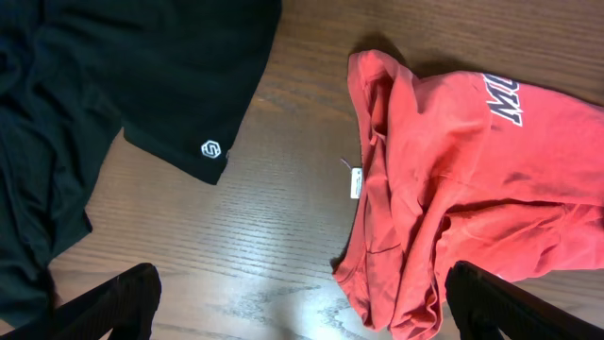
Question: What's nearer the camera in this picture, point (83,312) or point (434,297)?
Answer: Point (83,312), by the look of it.

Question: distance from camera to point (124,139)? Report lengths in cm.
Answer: The camera is 30.6 centimetres from point (124,139).

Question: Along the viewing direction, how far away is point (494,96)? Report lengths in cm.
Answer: 30.1 centimetres from the camera.

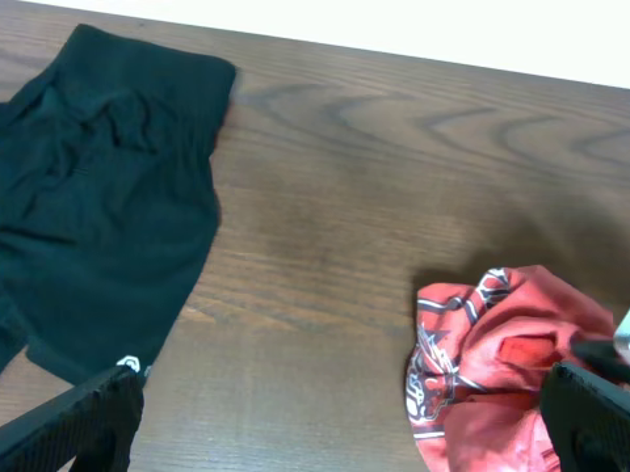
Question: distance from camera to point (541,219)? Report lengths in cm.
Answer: The camera is 46.7 centimetres from point (541,219).

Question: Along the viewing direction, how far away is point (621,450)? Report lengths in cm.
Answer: 6.7 centimetres from the camera.

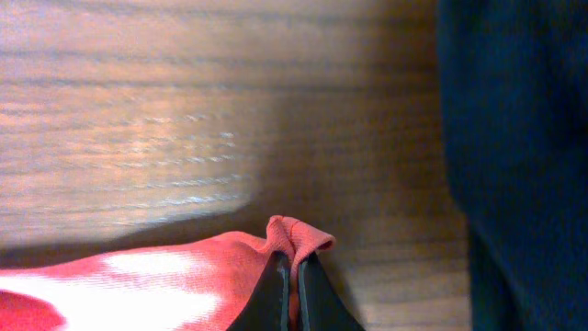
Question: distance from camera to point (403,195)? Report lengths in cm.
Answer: The camera is 11.8 centimetres from point (403,195).

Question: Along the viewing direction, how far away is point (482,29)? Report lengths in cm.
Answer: 11.2 centimetres from the camera.

